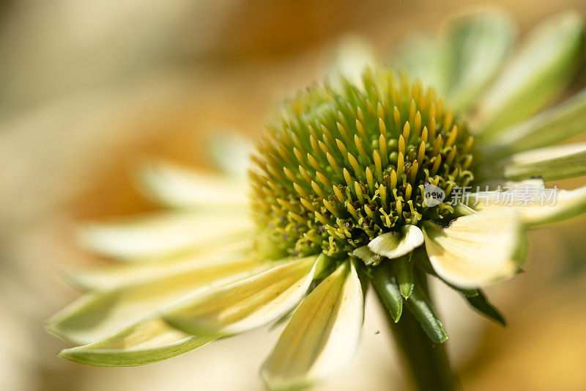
Question: How wide is the flower stalk, for grasping purposes? Measure in mm. Reply in plain English.
Answer: The real-world width of the flower stalk is close to 6mm.

Question: At what distance from the camera does the flower stalk appear? Measure in mm. Reply in plain English.
Answer: The scene depth at the flower stalk is 110mm.

Question: depth from camera for the drooping petal at (145, 299)
Measure in mm. Reply in plain English.
Answer: The drooping petal at (145, 299) has a depth from the camera of 119mm.

